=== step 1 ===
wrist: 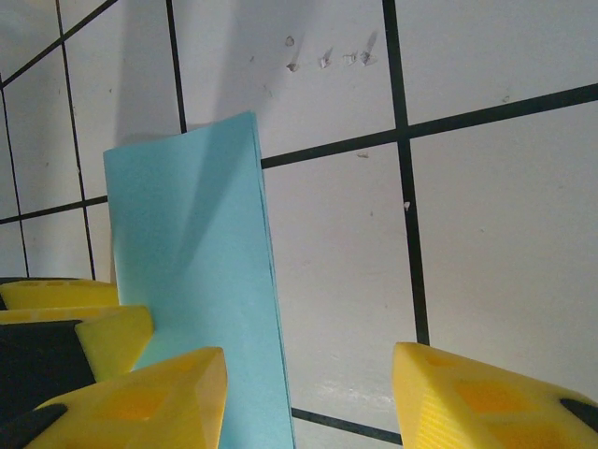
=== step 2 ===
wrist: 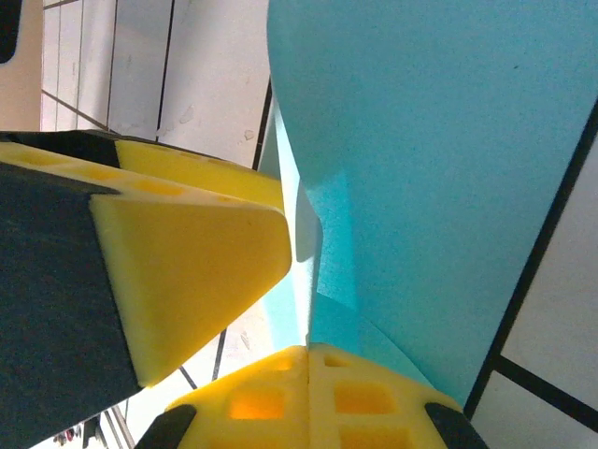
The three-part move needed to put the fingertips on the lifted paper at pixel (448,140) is 0.034 m to the right, 0.052 m up and 0.020 m forward.
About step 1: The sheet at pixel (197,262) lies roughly 0.094 m from the fingertips.
